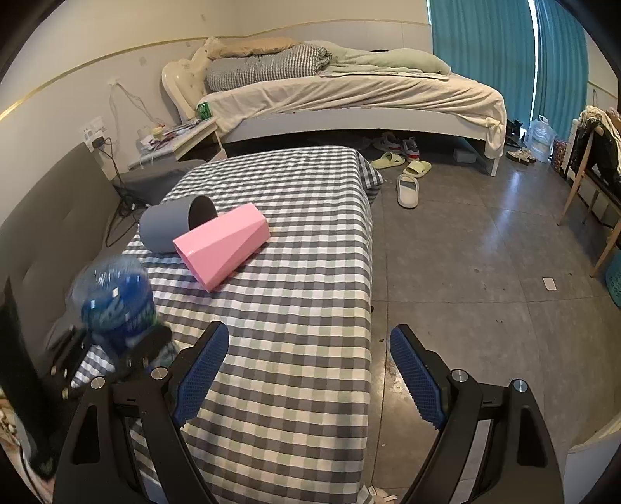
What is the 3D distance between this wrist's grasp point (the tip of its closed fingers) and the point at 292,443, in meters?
0.101

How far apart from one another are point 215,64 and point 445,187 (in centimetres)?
178.7

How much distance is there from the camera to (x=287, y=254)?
269 millimetres

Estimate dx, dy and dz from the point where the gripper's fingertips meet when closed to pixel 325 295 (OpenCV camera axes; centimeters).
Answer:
(1.4, -0.3, 9.7)

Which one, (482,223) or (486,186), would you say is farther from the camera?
(486,186)

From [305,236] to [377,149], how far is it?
4.979ft

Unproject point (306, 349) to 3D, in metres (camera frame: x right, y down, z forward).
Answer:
(-0.004, 0.075, 0.192)

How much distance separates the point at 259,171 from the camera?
42.9 centimetres

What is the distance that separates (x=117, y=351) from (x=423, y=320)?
2.579ft

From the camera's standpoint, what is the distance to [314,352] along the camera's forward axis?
0.620 feet

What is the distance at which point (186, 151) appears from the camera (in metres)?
1.015

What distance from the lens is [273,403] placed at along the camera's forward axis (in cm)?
16.3

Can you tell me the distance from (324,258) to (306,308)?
62 mm

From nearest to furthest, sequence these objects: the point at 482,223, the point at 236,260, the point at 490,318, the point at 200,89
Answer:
the point at 236,260 → the point at 490,318 → the point at 482,223 → the point at 200,89

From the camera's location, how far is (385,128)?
3.896 ft

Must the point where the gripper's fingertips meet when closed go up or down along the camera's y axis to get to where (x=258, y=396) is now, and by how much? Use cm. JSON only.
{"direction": "down", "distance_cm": 7.3}

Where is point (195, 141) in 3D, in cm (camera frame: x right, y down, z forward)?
(-61.9, -64.0, 106.8)

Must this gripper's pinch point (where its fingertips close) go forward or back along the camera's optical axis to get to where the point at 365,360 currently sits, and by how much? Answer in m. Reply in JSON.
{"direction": "forward", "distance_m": 0.050}

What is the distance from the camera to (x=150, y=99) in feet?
3.242

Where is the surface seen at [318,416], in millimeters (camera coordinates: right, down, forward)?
(6, 117, 152)

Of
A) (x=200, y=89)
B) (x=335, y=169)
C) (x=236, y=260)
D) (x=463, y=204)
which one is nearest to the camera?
(x=236, y=260)

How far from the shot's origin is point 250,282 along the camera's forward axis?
0.249 metres

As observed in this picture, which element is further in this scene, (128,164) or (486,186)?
(486,186)

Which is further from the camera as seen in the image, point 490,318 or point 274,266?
point 490,318

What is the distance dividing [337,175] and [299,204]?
0.313ft

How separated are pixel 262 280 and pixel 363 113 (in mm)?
1285

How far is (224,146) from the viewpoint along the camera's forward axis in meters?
1.451
